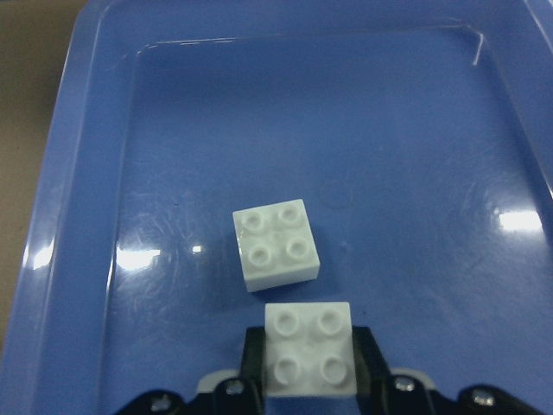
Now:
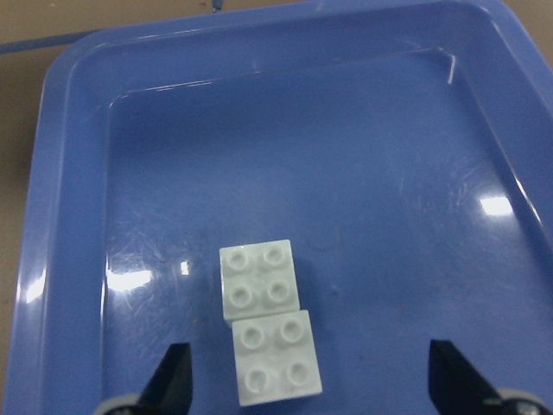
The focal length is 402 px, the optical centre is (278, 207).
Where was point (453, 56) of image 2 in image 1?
[481, 35]
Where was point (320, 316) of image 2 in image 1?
[329, 270]
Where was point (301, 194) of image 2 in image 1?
[318, 154]
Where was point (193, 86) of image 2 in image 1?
[219, 43]
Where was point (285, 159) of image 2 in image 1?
[305, 120]
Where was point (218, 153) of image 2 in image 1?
[238, 108]
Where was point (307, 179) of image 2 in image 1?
[325, 140]
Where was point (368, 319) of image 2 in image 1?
[375, 277]
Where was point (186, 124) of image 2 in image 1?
[209, 78]
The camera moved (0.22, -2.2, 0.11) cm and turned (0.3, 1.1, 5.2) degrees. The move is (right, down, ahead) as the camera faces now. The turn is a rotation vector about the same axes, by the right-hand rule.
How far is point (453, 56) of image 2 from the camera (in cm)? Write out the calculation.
In image 1: (481, 35)
Lens distortion: small
Corrected for the turn = (481, 35) rotated by (-0.3, -1.1, -5.2) degrees = (455, 22)
Disparity in y = 22 - 56 = -34 px
Pixels from centre = 22 - 207 = -185 px
Depth = (focal length × move down - pixels from centre × move ahead) / disparity = (402 × (-2.2) - (-185) × 0.11) / (-34) = (-884.4 - (-20.35)) / (-34) = -864.05 / (-34) = 25.4 cm
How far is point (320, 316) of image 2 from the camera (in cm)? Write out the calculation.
In image 1: (329, 270)
Lens distortion: small
Corrected for the turn = (329, 270) rotated by (-0.3, -1.1, -5.2) degrees = (327, 267)
Disparity in y = 267 - 316 = -49 px
Pixels from centre = 267 - 207 = 60 px
Depth = (focal length × move down - pixels from centre × move ahead) / disparity = (402 × (-2.2) - 60 × 0.11) / (-49) = (-884.4 - 6.6) / (-49) = -891 / (-49) = 18.2 cm
